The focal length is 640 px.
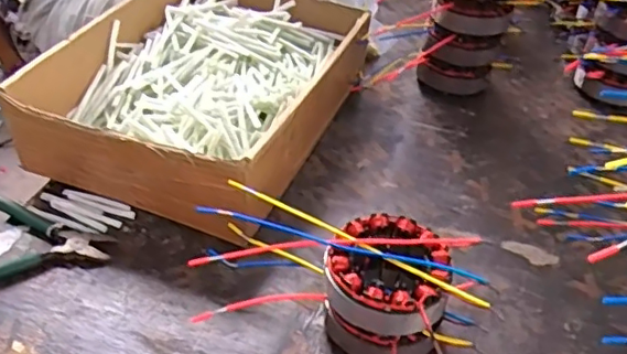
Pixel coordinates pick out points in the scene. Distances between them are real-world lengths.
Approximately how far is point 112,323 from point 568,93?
1.865 feet

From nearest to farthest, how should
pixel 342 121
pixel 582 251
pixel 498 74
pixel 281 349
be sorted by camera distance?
pixel 281 349
pixel 582 251
pixel 342 121
pixel 498 74

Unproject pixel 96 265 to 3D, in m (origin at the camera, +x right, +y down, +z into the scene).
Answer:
(-0.174, 0.071, 0.515)

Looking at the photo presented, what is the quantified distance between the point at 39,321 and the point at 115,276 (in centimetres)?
6.3

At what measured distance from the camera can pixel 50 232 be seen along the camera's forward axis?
526mm

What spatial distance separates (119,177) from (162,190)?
0.044 metres

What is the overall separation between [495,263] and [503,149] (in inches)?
6.59

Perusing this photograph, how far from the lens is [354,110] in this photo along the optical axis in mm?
711

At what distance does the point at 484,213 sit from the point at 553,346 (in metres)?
0.143

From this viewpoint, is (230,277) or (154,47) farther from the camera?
(154,47)

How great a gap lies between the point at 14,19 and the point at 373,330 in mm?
908

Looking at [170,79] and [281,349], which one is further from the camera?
[170,79]

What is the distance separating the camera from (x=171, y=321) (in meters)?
0.477

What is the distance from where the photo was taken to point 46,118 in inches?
20.59

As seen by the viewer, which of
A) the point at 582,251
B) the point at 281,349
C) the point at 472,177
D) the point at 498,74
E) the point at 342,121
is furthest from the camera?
the point at 498,74

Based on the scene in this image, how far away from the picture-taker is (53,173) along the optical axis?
56.8 cm

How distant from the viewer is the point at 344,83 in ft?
2.247

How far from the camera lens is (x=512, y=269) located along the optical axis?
539 mm

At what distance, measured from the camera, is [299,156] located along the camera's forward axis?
59.5 cm

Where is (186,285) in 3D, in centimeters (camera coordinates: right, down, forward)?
(-10.0, 8.5, 50.6)

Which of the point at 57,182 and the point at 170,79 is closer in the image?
the point at 57,182

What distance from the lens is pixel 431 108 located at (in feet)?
2.357

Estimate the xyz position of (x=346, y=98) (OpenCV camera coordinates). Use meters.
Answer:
(0.037, -0.089, 0.721)
